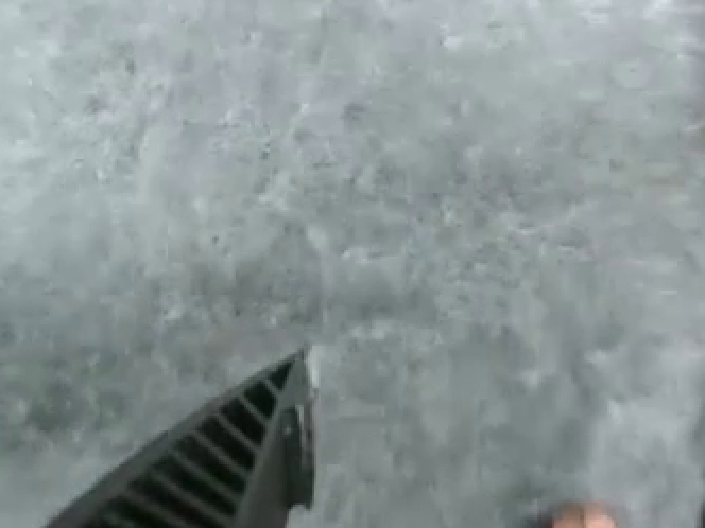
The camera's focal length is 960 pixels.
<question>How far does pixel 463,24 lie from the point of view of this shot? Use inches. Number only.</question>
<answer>11.0</answer>
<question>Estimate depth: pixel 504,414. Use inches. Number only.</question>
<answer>9.3</answer>
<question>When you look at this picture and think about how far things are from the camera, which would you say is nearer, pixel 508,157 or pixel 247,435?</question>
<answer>pixel 247,435</answer>
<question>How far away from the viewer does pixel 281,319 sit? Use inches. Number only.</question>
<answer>9.7</answer>
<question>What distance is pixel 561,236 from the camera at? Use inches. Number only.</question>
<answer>10.0</answer>
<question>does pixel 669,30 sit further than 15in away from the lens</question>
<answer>No</answer>
